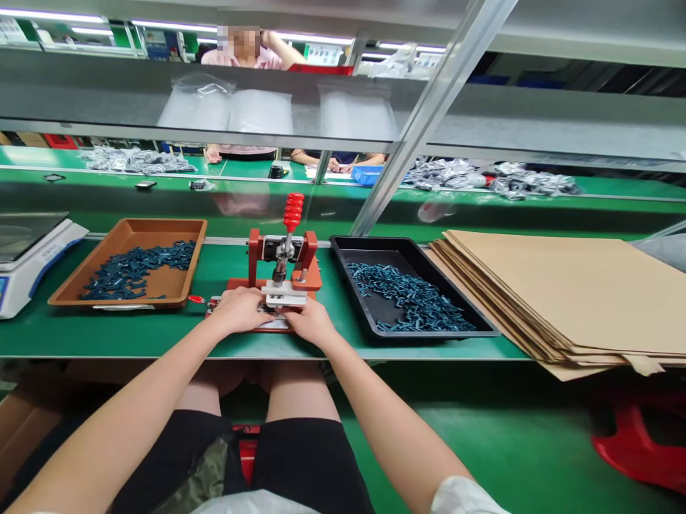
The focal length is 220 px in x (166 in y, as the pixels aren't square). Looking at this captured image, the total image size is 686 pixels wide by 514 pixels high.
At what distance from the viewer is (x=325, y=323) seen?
0.400 m

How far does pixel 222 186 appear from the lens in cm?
136.1

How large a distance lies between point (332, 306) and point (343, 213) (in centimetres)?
131.8

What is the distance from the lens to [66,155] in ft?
7.571

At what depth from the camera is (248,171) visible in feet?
4.473

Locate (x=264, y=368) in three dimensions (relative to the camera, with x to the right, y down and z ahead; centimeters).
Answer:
(-30.5, 59.9, 84.7)

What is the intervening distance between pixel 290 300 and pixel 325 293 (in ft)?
0.623

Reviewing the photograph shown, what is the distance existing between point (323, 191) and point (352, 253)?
628mm

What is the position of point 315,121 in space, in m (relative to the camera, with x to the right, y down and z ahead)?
(-0.061, -0.403, 0.509)

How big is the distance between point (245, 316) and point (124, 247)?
0.486 metres

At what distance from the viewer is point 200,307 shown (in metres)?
0.418

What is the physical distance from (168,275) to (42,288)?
0.266 metres

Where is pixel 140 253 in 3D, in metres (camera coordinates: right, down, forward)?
(-0.524, -0.013, 0.463)

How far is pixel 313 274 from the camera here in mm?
412

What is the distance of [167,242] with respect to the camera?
0.530 metres

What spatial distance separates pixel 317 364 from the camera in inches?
22.10

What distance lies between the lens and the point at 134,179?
37.66 inches
